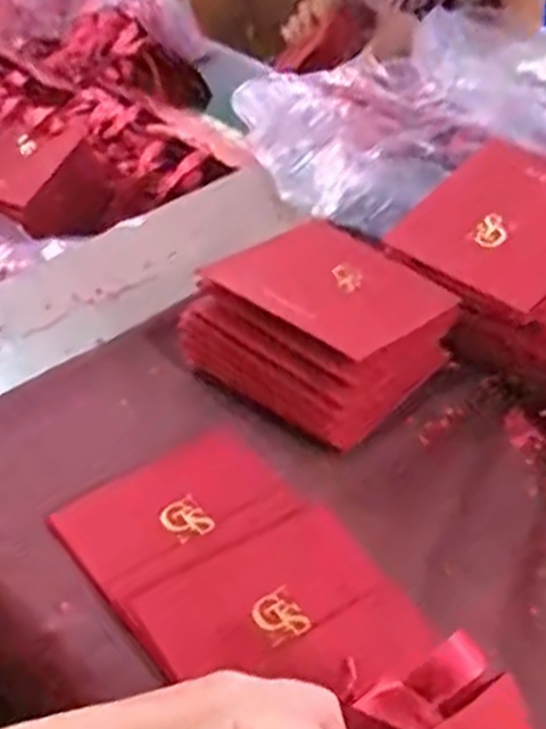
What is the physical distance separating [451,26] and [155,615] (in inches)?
28.71

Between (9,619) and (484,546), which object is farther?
(484,546)

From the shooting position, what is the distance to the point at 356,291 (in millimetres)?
642

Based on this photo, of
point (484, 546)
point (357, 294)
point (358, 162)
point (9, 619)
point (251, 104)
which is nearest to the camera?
point (9, 619)

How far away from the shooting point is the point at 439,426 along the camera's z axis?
25.19 inches

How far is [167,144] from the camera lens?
3.870 ft

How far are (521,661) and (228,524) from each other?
19.5 centimetres

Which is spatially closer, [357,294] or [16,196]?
[357,294]

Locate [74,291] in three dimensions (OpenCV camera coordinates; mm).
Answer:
(-159, -57, 721)

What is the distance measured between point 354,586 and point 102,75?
42.78 inches

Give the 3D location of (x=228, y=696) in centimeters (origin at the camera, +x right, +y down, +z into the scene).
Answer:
(-1.8, 12.8, 32.9)

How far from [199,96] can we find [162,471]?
1.002m

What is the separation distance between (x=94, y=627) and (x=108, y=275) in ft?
1.074

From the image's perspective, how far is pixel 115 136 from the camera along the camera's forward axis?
1245 millimetres

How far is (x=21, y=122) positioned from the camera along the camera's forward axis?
3.867 feet

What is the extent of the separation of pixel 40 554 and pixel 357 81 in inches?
23.42

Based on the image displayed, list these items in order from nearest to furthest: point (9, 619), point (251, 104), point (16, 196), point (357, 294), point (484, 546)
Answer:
1. point (9, 619)
2. point (484, 546)
3. point (357, 294)
4. point (251, 104)
5. point (16, 196)

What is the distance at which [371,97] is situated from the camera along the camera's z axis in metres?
0.897

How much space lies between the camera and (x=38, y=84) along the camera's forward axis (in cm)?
132.4

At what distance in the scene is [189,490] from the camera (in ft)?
1.871

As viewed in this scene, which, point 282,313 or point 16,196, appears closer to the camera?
point 282,313

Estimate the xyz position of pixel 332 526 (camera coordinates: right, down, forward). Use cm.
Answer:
(3.8, 10.4, 55.5)

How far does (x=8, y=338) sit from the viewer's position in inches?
26.97
